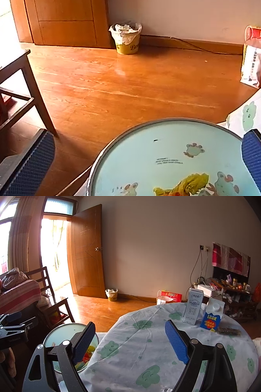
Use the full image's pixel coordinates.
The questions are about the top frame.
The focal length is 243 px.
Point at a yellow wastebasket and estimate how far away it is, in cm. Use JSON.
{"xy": [126, 39], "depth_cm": 175.6}
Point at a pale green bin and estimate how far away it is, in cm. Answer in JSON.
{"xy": [108, 160], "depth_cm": 27.2}
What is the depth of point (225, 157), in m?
0.324
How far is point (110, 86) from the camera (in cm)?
147.6
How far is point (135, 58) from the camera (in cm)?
175.6
